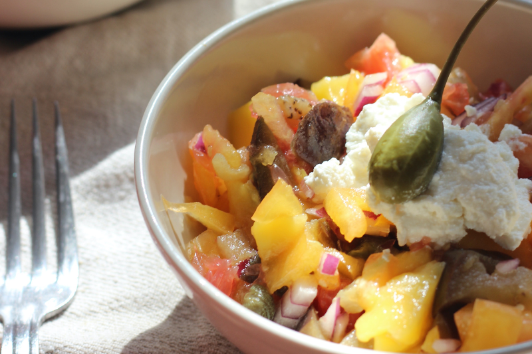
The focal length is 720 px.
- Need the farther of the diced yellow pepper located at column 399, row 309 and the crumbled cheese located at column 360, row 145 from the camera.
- The crumbled cheese.
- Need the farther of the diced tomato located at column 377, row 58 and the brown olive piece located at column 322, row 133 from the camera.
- The diced tomato.
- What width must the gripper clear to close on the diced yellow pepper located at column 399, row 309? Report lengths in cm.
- 1.8 centimetres.
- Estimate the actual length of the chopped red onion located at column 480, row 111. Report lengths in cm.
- 1.6 centimetres.
